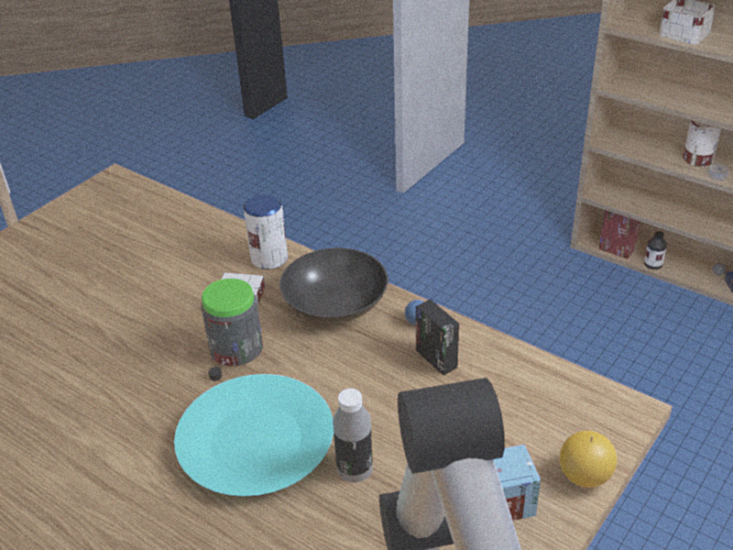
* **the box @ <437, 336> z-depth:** 1.38 meters
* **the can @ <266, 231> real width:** 0.06 meters
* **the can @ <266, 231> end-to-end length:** 0.13 meters
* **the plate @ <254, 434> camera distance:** 1.33 meters
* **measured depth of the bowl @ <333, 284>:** 1.59 meters
